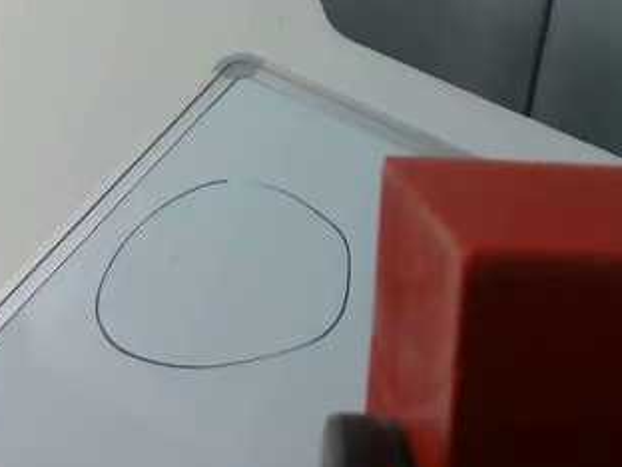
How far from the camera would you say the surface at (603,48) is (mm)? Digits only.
752
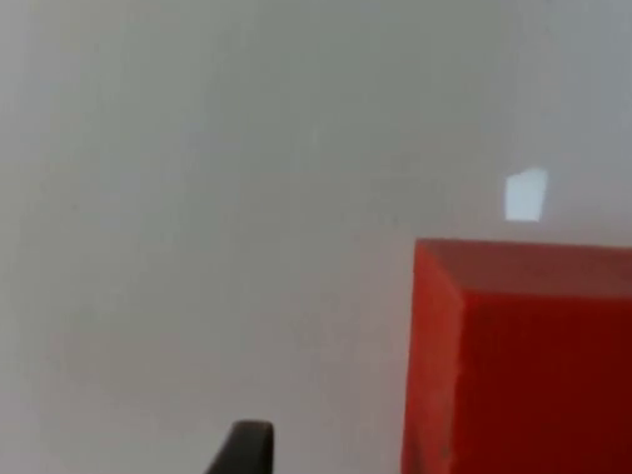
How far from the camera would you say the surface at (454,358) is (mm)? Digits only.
103
